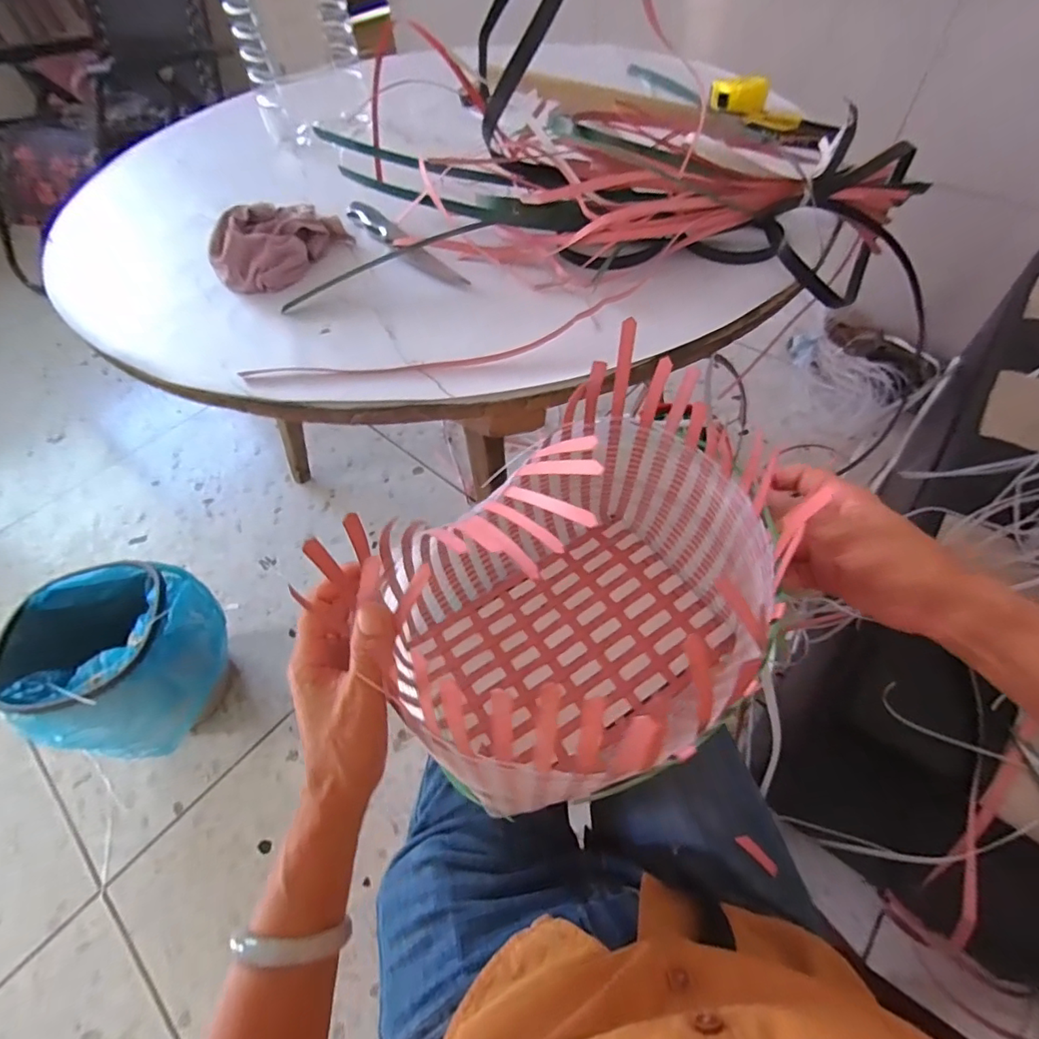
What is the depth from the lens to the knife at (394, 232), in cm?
60.2
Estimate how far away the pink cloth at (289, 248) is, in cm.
57.9
